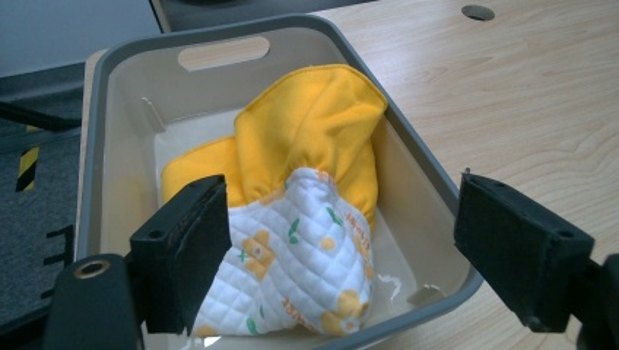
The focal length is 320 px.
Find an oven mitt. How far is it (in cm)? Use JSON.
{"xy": [292, 161], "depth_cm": 18.6}
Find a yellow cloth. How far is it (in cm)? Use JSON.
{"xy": [305, 124], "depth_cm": 18.5}
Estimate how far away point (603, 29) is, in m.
0.451
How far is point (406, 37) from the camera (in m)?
0.434
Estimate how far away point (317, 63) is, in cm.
30.5
